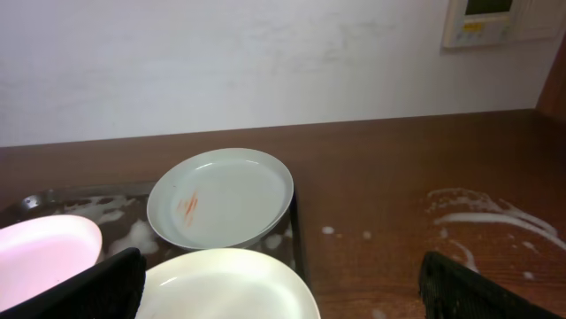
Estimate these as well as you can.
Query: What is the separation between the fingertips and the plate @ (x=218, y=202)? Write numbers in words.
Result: Thirty centimetres
